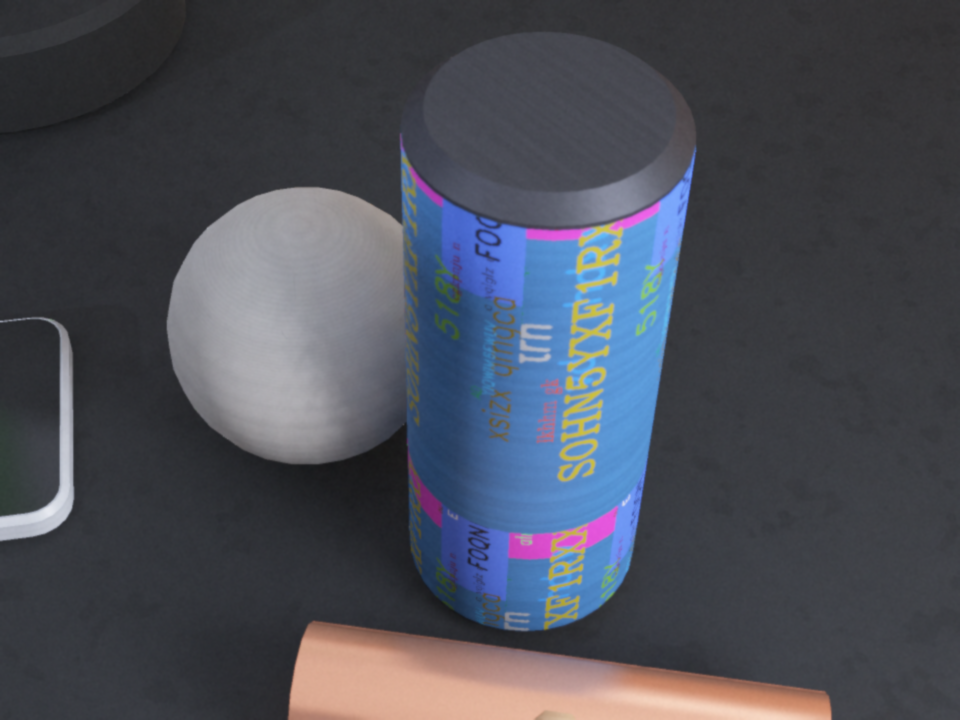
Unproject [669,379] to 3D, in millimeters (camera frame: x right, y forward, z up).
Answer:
(50, 416, -5)

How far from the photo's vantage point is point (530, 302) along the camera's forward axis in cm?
27.8

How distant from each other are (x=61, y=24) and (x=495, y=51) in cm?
21.3

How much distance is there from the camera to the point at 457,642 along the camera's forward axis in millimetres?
336

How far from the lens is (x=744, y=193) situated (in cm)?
46.6

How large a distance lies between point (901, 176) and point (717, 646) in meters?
0.180

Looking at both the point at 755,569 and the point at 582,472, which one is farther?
the point at 755,569

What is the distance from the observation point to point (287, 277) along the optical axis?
348mm

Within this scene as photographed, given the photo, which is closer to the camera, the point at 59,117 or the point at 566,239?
the point at 566,239

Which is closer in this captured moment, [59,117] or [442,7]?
[59,117]

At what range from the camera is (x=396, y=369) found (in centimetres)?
35.8

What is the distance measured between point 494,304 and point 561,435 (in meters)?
0.038

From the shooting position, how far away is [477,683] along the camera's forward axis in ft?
1.060

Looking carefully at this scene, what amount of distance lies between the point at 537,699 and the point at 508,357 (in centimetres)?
7.7

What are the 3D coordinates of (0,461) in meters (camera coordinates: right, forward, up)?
(-0.117, 0.382, -0.025)

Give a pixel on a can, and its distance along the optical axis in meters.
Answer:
(536, 317), 0.281 meters

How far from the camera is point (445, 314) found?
290mm

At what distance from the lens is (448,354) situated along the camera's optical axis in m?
0.298
